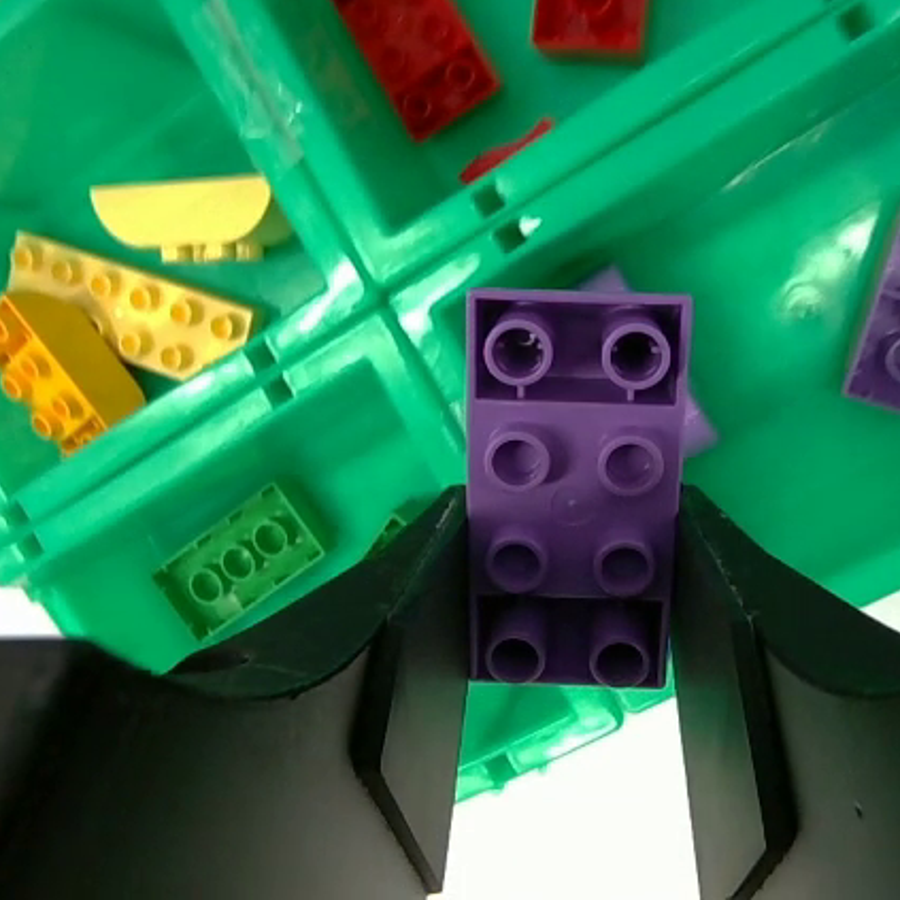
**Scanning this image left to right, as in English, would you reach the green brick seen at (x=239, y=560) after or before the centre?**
Before.

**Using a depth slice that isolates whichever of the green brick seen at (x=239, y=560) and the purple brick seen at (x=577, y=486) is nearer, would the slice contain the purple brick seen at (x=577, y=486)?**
Yes.

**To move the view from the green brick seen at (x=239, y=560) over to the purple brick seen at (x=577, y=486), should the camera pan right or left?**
Right.

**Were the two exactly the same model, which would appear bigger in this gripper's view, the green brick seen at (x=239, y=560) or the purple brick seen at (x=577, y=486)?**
The purple brick.

